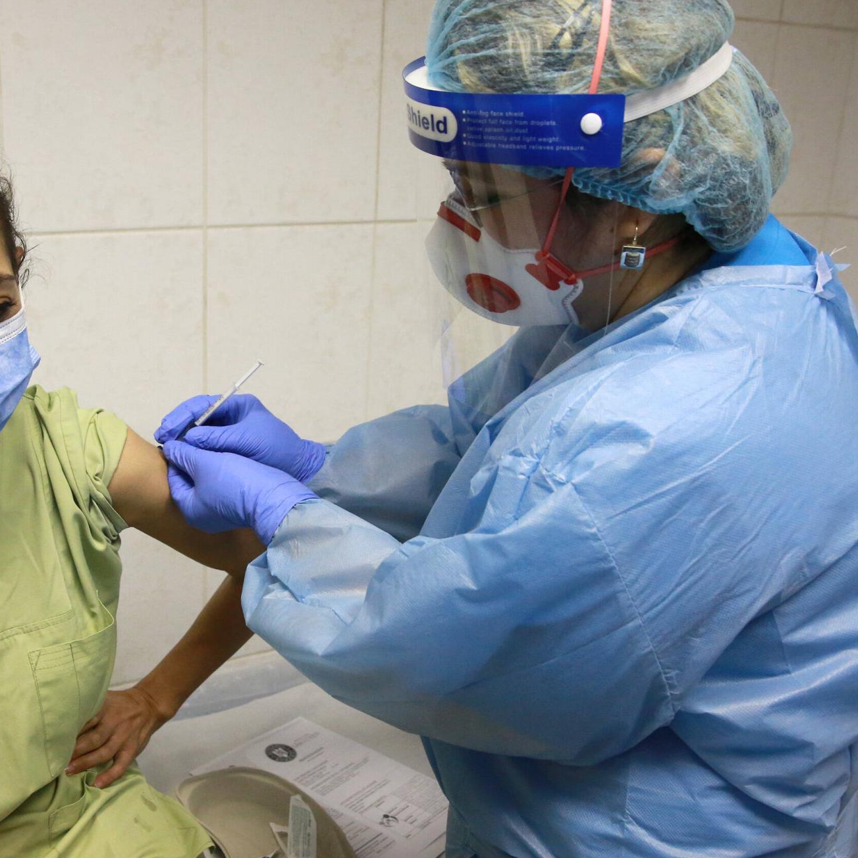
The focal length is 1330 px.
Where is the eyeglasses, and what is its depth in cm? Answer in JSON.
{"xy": [496, 201], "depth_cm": 83.5}
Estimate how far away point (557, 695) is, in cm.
78.5
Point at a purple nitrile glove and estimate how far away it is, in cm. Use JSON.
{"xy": [243, 434], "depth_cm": 103.8}
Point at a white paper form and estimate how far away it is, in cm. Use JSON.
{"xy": [354, 795], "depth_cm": 127.8}
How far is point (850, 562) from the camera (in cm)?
80.6
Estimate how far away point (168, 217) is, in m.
1.29
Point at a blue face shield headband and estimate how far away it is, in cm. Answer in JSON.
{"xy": [540, 118], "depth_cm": 77.4}
